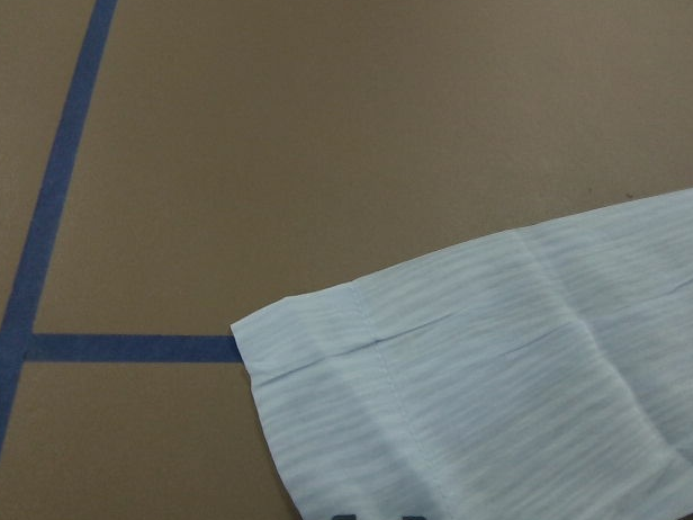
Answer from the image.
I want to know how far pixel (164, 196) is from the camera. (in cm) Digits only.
21.1

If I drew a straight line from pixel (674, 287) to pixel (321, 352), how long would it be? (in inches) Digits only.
6.3

